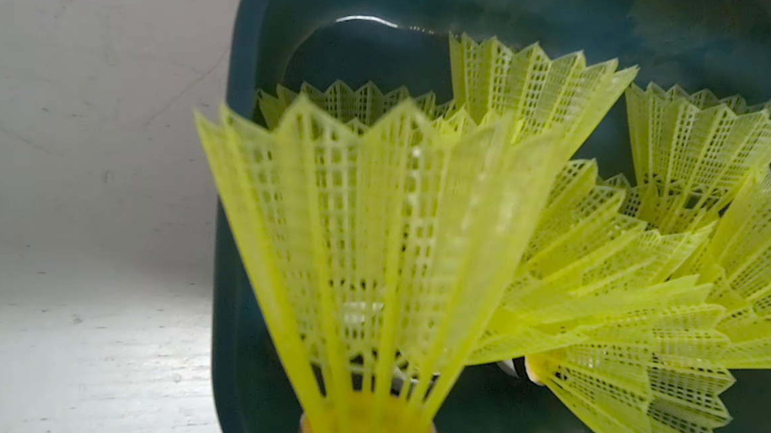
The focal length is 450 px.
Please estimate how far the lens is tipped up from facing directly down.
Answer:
21 degrees
